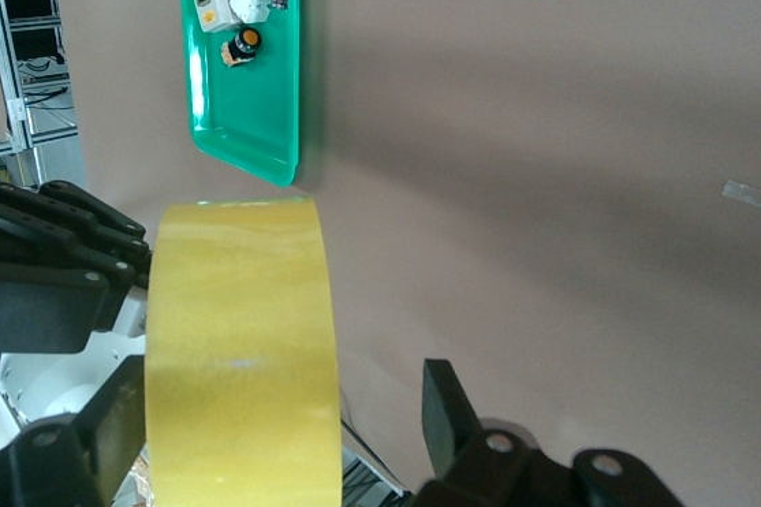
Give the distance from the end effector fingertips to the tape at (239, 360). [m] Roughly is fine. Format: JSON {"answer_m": 0.03}
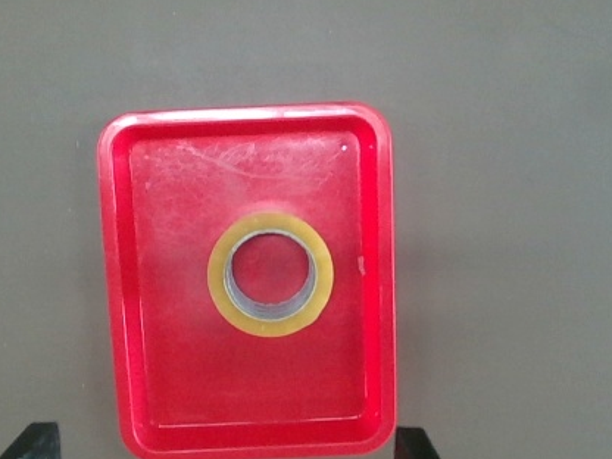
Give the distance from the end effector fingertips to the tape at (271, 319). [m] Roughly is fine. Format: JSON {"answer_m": 0.35}
